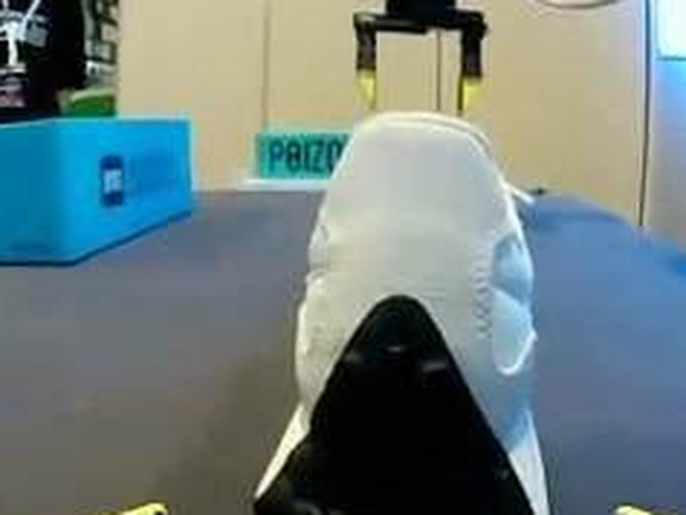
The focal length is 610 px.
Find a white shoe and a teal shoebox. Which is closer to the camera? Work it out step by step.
White shoe: at (409, 473), depth ≈ 16.3 cm
Teal shoebox: at (68, 186), depth ≈ 51.8 cm
Depths: 16.3 < 51.8
Closer to the camera: white shoe
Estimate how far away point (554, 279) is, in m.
0.51
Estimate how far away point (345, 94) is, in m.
2.44
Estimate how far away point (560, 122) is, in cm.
217.4
